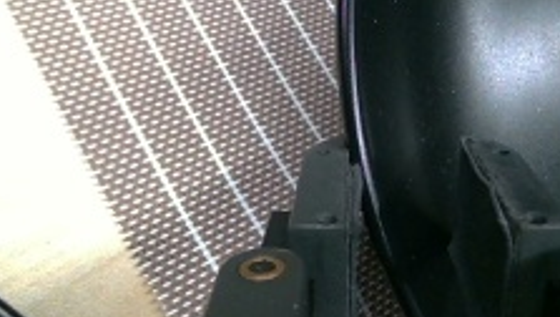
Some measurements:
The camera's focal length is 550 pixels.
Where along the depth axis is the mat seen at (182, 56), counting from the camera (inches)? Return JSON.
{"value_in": 5.5}
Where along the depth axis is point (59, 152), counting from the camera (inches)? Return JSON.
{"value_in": 4.9}
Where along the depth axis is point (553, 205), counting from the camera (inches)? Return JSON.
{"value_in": 2.9}
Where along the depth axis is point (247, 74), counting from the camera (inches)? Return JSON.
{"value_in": 5.6}
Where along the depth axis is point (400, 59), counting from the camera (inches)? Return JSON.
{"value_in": 4.5}
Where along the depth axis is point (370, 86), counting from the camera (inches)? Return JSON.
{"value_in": 4.1}
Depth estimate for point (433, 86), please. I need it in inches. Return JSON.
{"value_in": 4.7}
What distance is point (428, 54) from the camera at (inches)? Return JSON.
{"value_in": 4.7}
